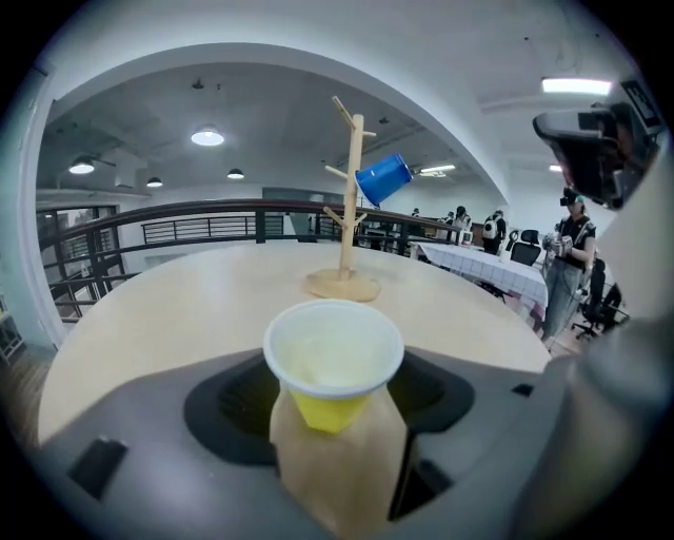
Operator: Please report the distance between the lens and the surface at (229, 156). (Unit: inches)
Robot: Approx. 158.9 in.
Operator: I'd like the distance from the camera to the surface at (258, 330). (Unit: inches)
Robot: Approx. 7.2 in.
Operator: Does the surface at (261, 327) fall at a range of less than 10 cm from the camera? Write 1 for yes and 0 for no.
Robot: 0
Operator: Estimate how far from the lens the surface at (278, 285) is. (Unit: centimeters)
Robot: Approx. 31.3 cm.
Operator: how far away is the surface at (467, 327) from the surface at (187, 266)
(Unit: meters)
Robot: Approx. 0.674 m.
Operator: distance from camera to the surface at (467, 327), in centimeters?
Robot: Approx. 19.9 cm.
